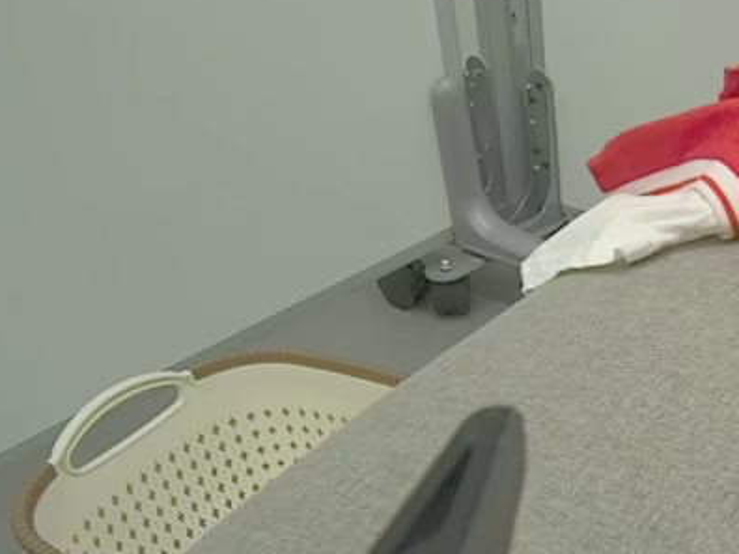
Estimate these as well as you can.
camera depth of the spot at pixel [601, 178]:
50.5cm
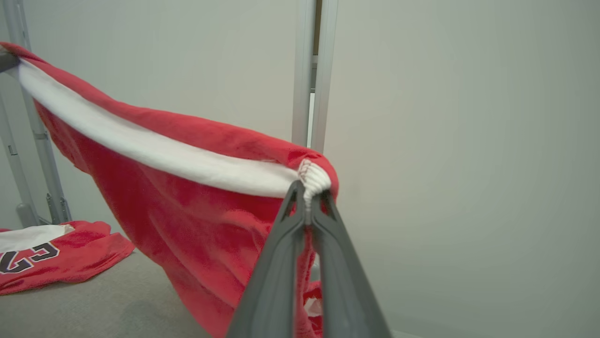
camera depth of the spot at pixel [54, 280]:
33.3cm
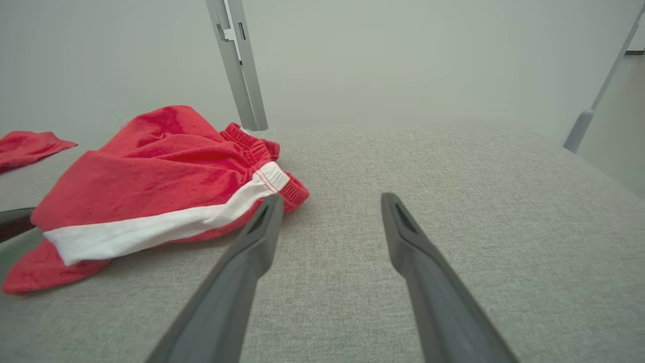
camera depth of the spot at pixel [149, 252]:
20.2cm
